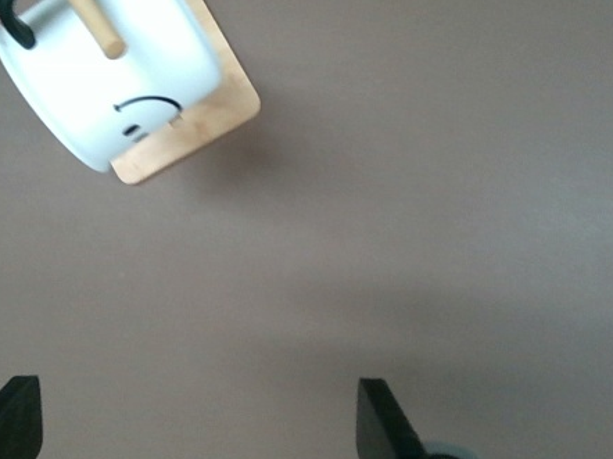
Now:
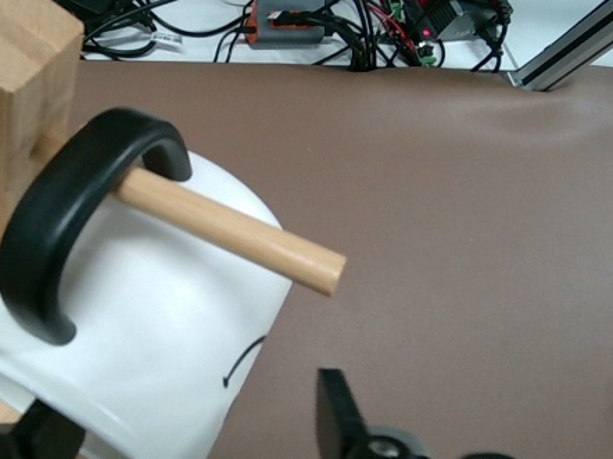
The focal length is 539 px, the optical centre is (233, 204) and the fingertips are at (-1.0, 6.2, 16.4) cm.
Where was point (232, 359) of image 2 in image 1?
[124, 97]
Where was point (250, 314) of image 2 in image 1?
[153, 79]
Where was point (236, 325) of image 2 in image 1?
[133, 77]
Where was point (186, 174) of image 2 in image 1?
out of view
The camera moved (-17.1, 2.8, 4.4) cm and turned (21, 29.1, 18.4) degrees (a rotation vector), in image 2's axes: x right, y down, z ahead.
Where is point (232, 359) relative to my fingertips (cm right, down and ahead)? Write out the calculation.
Same point in image 1: (124, 97)
Lens distortion: small
With the camera's turn undone = (124, 97) rotated by (-21, -29.1, -18.4) degrees = (-232, 404)
Parallax in x = -232 − 232 = -464 px
Pixels from centre = -232 − 233 = -465 px
Depth = (focal length × move right − pixels from centre × move ahead) ÷ parallax = (539 × (-17.1) − (-465) × 4.4) ÷ (-464) = (-9216.9 − (-2046)) ÷ (-464) = -7170.9 ÷ (-464) = 15.5 cm
Right of the camera = (x − centre x) × depth ÷ focal length = (232 − 233) × 15.5 ÷ 539 = 0.0 cm
Down from the camera = (y − centre y) × depth ÷ focal length = (359 − 204) × 15.5 ÷ 539 = 4.5 cm
Offset = (right, down, depth) − fingertips = (0.0, 4.5, 15.5) − (-1.0, 6.2, 16.4) = (1.0, -1.7, -0.9) cm
Would closing now pinch that exact spot? maybe
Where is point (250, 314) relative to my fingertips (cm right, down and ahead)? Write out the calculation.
Same point in image 1: (153, 79)
Lens distortion: small
With the camera's turn undone = (153, 79) rotated by (-21, -29.1, -18.4) degrees = (-189, 367)
Parallax in x = -189 − 250 = -439 px
Pixels from centre = -189 − 233 = -422 px
Depth = (focal length × move right − pixels from centre × move ahead) ÷ parallax = (539 × (-17.1) − (-422) × 4.4) ÷ (-439) = (-9216.9 − (-1856.8)) ÷ (-439) = -7360.1 ÷ (-439) = 16.8 cm
Right of the camera = (x − centre x) × depth ÷ focal length = (250 − 233) × 16.8 ÷ 539 = 0.5 cm
Down from the camera = (y − centre y) × depth ÷ focal length = (314 − 204) × 16.8 ÷ 539 = 3.4 cm
Offset = (right, down, depth) − fingertips = (0.5, 3.4, 16.8) − (-1.0, 6.2, 16.4) = (1.5, -2.8, 0.4) cm
Would closing now pinch that exact spot? no
